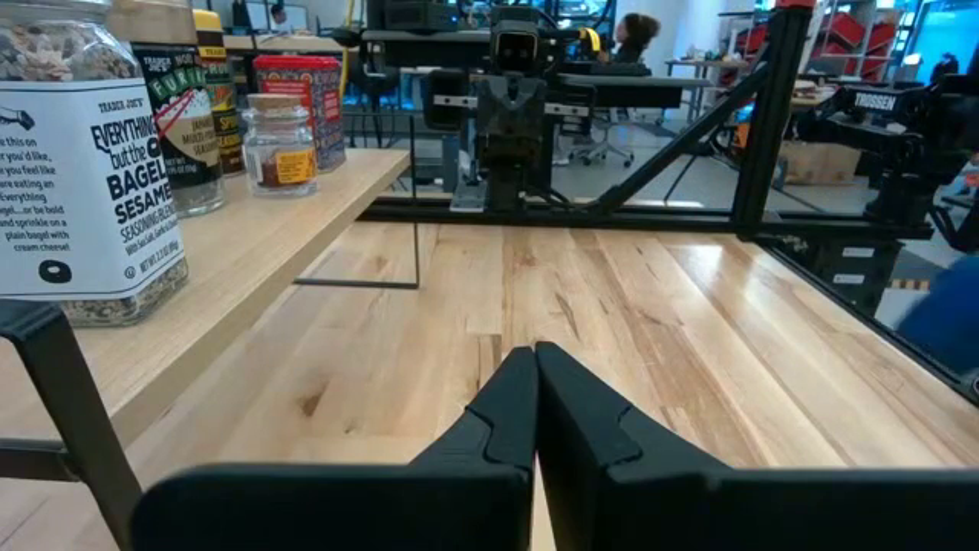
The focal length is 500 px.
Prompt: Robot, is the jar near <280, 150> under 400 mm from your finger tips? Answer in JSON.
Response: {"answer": true}

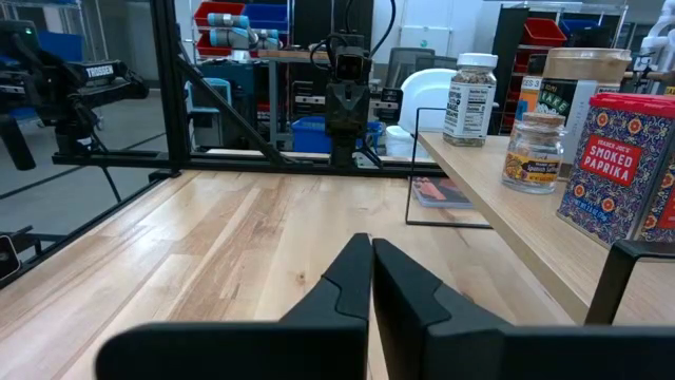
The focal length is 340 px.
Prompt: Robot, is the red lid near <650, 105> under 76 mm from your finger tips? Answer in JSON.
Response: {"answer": false}

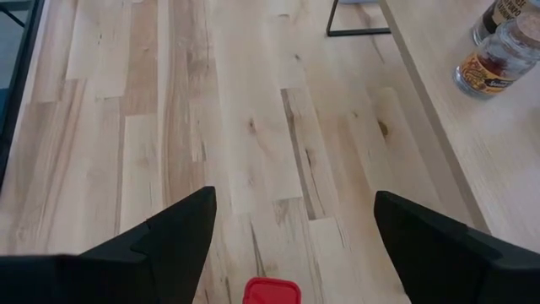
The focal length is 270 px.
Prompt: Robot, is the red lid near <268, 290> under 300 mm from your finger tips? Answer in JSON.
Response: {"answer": true}

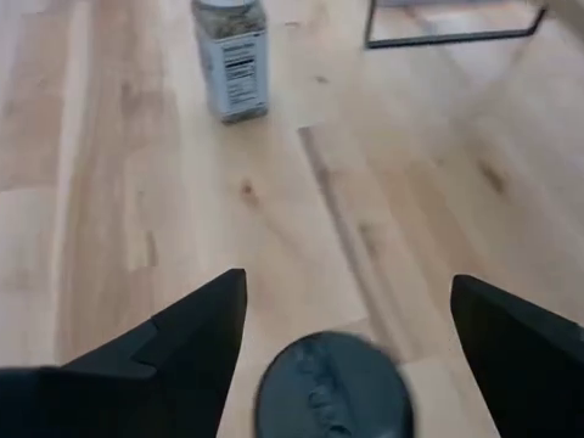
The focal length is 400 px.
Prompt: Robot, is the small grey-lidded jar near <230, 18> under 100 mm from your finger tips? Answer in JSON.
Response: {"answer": false}

